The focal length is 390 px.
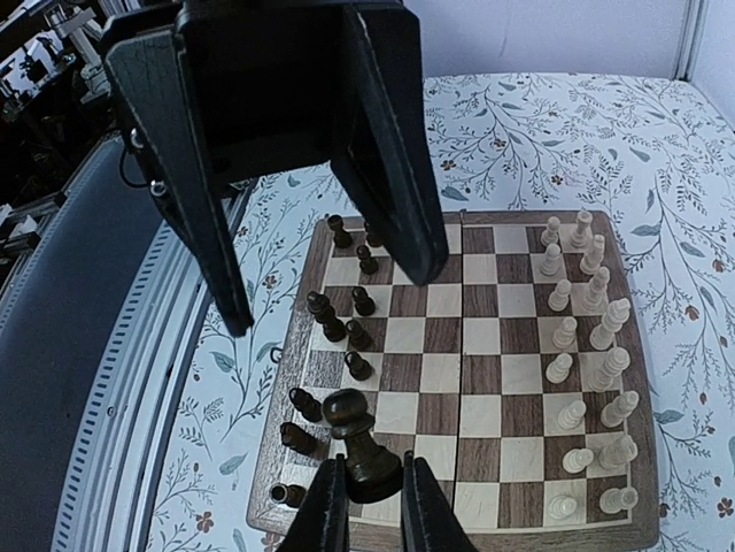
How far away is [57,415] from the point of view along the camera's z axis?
34.1cm

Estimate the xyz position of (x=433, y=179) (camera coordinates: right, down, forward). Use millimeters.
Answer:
(15, -22, 90)

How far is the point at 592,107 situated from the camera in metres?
0.455

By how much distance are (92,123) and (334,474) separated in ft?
11.672

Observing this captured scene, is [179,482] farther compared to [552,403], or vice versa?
[179,482]

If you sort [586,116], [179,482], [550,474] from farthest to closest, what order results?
1. [586,116]
2. [179,482]
3. [550,474]

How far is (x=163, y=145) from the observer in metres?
0.075

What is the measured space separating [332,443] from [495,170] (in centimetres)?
33.0

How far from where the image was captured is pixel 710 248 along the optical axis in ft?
0.968

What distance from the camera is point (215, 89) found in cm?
10.3

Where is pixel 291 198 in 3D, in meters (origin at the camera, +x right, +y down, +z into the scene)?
(-0.094, -0.090, 0.459)

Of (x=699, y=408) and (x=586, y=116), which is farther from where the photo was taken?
(x=586, y=116)

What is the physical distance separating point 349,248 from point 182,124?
0.933 ft

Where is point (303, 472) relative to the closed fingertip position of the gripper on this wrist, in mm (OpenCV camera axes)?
(-48, 87, 156)

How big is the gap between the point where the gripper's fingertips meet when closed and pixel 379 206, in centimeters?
7.5

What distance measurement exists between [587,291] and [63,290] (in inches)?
26.00

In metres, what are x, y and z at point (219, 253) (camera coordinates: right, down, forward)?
(-0.030, -0.004, 0.075)

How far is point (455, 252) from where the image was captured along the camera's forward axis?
330mm

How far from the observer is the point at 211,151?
12.0 centimetres

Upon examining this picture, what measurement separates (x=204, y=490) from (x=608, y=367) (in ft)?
1.046

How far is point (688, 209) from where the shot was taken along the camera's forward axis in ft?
1.073

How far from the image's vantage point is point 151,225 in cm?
49.7

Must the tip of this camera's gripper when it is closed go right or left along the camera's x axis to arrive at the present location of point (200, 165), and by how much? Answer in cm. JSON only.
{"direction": "left", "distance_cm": 3.7}

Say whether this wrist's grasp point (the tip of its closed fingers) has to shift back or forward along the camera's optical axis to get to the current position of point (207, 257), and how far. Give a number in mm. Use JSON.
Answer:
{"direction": "back", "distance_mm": 19}

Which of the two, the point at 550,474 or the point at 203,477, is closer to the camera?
the point at 550,474

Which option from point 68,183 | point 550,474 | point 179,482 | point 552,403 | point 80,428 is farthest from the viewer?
point 68,183

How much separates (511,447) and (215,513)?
235 mm
